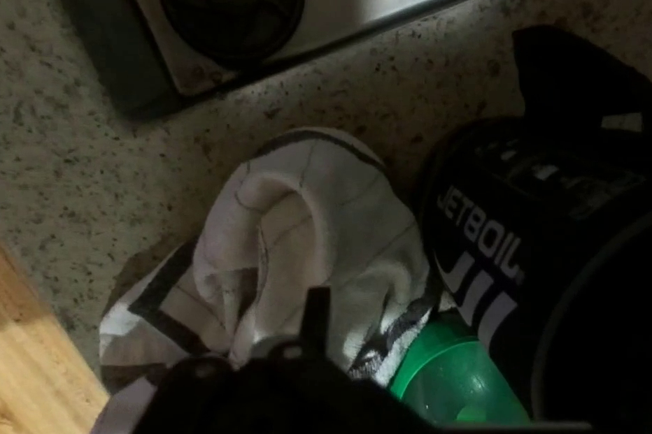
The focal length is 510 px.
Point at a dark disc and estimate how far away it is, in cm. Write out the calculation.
Position in the image: (238, 30)
Endpoints: (179, 34), (292, 34)
Apparent size = 292 − 179 = 113 px
Real size ≈ 8.4 cm
Distance from the camera = focal length × real size / apparent size = 510 × 8.4 / 113 = 37.9 cm
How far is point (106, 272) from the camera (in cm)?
29.3
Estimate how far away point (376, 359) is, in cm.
29.1
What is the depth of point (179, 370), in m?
0.11
